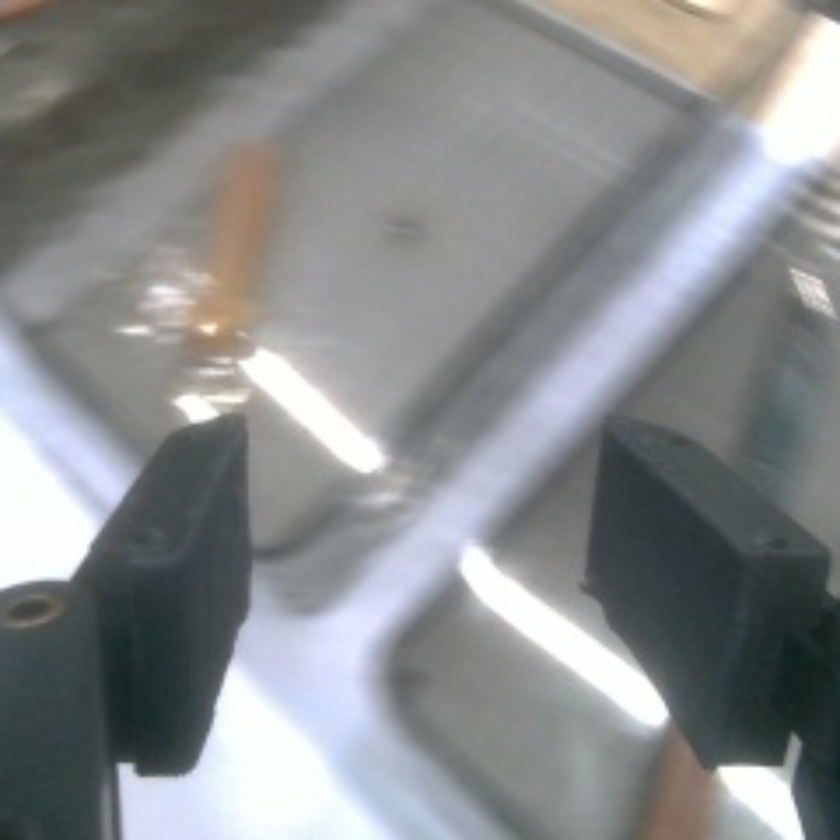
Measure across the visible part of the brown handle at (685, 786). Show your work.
Physical size: about 1.7 cm
Edge pixels: (652, 783), (718, 789)
Size in the image = sqrt((718 - 652)^2 + (789 - 783)^2) = 66 px
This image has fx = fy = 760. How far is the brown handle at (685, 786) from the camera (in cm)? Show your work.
Distance = focal length * physical size / size in the image = 760 * 1.7 / 66 = 19.6 cm
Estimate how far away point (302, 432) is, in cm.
25.4
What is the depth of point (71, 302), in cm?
28.4
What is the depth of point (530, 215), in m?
0.286
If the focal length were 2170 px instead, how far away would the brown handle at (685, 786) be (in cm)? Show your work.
Distance = focal length * physical size / size in the image = 2170 * 1.7 / 66 = 55.9 cm
